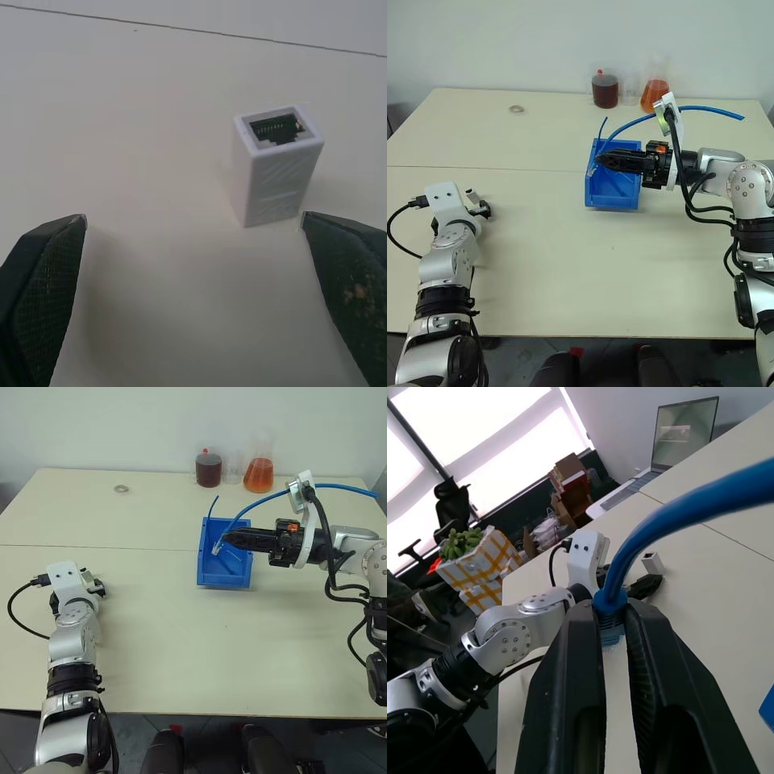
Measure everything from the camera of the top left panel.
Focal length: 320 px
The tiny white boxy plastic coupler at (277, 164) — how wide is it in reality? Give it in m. Approx. 0.023 meters
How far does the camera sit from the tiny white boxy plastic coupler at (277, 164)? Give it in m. Approx. 0.086 meters
